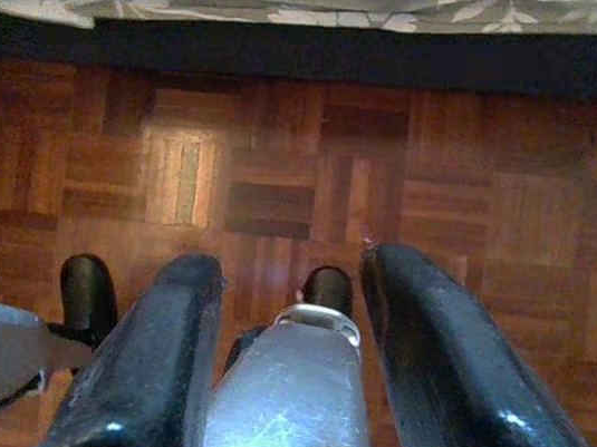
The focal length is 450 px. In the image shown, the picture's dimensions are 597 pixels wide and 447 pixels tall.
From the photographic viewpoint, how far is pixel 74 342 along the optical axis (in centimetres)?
50.5

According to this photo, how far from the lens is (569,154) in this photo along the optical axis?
2.221 feet

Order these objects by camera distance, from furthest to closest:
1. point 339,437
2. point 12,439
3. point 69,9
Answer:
point 12,439
point 69,9
point 339,437

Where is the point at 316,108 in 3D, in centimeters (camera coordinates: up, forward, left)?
(17.2, 67.6, -2.4)

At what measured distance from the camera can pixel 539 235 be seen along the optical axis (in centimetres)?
67.6

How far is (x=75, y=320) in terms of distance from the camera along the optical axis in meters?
0.632

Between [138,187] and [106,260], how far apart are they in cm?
12.2

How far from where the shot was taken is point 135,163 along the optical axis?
67.6 centimetres

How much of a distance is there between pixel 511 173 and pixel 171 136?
51.5 centimetres

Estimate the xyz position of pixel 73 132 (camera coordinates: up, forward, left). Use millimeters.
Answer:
(140, 673, 346)

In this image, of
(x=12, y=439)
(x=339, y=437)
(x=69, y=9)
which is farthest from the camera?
(x=12, y=439)

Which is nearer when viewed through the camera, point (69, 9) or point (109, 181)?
point (69, 9)

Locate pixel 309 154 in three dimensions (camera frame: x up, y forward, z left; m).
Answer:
(0.103, 0.675, -0.014)

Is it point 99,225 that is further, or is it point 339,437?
point 99,225

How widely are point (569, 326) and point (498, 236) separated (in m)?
0.172

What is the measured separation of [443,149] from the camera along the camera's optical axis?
67.6cm

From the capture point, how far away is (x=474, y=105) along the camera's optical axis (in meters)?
0.675

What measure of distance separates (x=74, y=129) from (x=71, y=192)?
0.095 m

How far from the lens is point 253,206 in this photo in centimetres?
67.6

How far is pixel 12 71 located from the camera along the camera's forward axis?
675 mm

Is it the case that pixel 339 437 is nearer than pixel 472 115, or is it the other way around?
pixel 339 437

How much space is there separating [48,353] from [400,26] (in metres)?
0.503

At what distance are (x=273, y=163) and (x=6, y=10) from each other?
0.366 m
